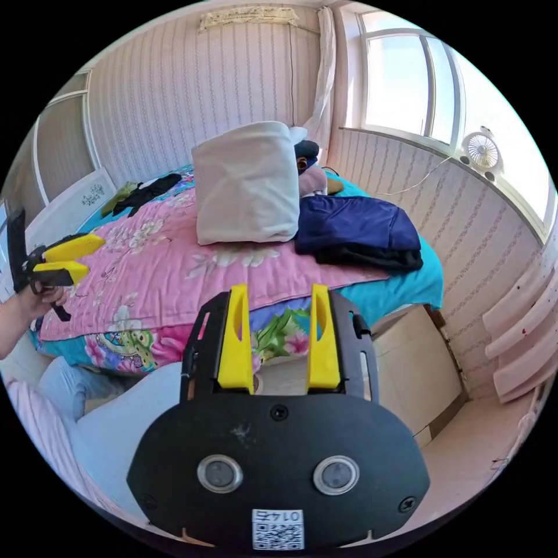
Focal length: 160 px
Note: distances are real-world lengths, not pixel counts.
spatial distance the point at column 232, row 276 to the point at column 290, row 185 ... 26.8 centimetres.
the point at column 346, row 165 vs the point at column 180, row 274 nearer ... The point at column 180, row 274.
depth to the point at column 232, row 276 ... 39.1 centimetres.
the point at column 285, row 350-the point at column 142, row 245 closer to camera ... The point at column 285, row 350.
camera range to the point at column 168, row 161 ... 145.2 centimetres.
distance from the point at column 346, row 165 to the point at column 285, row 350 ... 198.8 centimetres.
